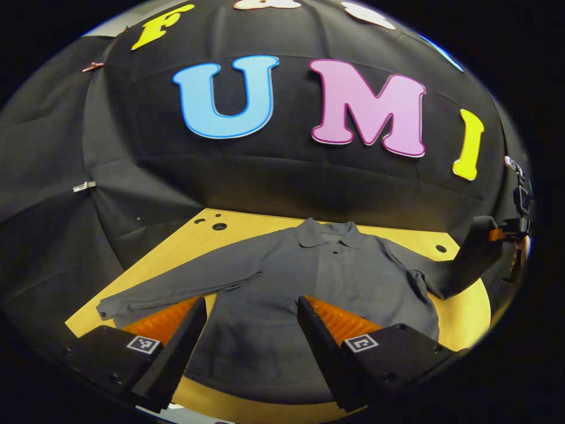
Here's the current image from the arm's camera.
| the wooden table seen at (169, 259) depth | 446 mm. |
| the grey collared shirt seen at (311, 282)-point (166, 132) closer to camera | The grey collared shirt seen at (311, 282). |
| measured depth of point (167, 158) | 584 mm. |
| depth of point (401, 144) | 437 mm. |
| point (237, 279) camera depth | 395 mm. |
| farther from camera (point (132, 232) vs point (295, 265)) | Point (132, 232). |
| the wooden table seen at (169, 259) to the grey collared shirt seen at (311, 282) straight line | 390 mm. |
